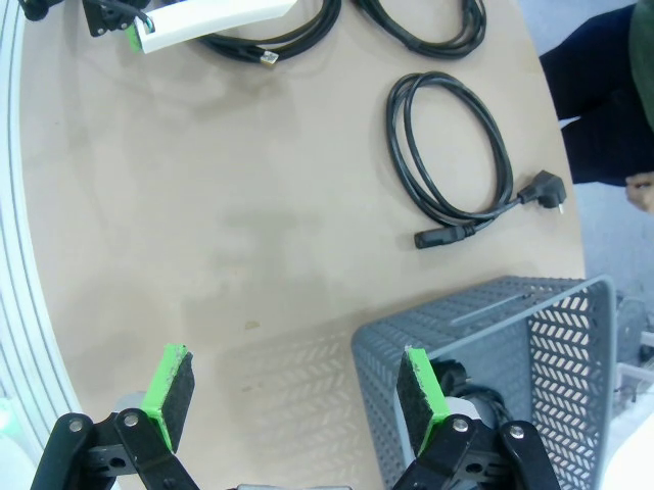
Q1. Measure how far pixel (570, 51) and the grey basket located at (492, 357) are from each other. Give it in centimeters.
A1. 65.1 centimeters

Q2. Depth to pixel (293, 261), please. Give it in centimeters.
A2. 32.0 centimeters

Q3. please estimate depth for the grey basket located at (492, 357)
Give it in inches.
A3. 14.4 inches

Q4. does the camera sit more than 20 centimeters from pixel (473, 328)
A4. Yes

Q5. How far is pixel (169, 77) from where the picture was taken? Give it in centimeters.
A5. 28.9 centimeters

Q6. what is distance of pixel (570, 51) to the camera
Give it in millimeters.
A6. 568 millimeters

